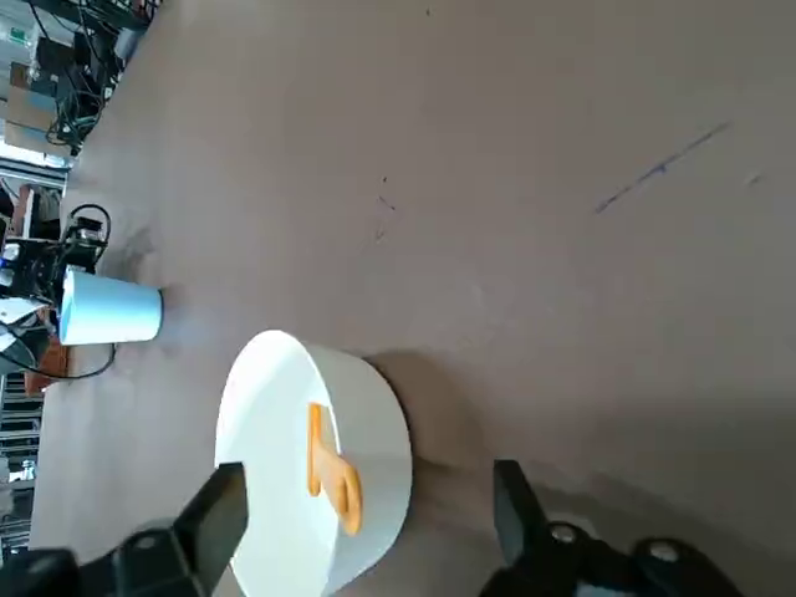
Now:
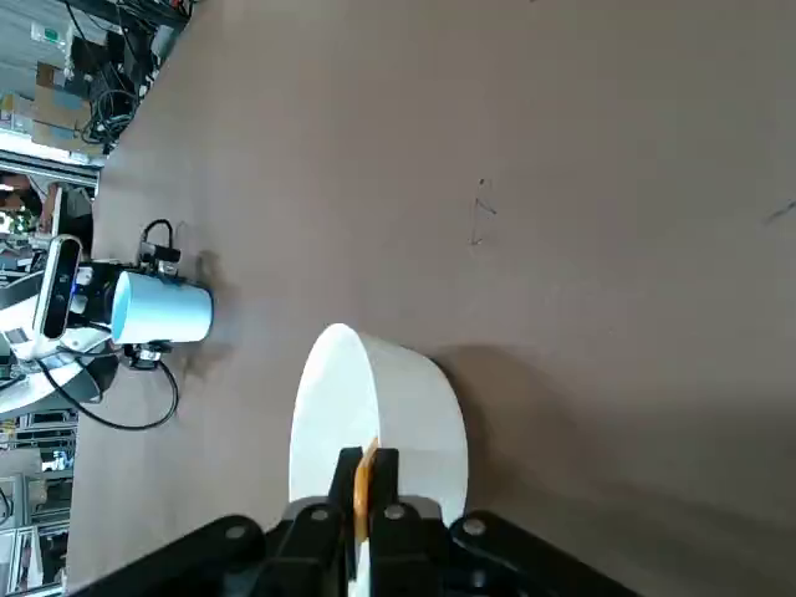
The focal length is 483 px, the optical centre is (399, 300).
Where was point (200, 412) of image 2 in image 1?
[149, 411]
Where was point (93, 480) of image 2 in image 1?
[53, 486]
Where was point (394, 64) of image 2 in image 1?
[319, 69]
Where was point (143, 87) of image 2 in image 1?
[108, 89]
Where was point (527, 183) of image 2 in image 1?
[420, 181]
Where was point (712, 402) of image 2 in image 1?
[555, 381]
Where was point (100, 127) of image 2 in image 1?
[66, 128]
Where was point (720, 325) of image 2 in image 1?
[563, 309]
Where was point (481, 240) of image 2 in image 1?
[383, 236]
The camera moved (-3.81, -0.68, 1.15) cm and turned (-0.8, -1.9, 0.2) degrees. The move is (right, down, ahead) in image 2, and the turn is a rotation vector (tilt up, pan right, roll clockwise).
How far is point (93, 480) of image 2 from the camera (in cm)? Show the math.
Same point in image 1: (53, 486)
Lens distortion: small
With the camera's turn undone = (53, 486) rotated by (0.8, 1.9, -0.2) degrees = (79, 475)
Parallax in x = 79 - 93 = -14 px
Pixels from centre = 79 - 399 = -320 px
Depth = (focal length · move right - pixels from centre · move ahead) / parallax = (483 · (-3.81) - (-320) · 1.15) / (-14) = (-1840.23 - (-368)) / (-14) = -1472.23 / (-14) = 105.2 cm
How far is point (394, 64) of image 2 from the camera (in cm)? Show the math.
Same point in image 1: (319, 69)
Lens distortion: small
With the camera's turn undone = (319, 69) rotated by (0.8, 1.9, -0.2) degrees = (334, 62)
Parallax in x = 334 - 394 = -60 px
Pixels from centre = 334 - 399 = -65 px
Depth = (focal length · move right - pixels from centre · move ahead) / parallax = (483 · (-3.81) - (-65) · 1.15) / (-60) = (-1840.23 - (-74.75)) / (-60) = -1765.48 / (-60) = 29.4 cm
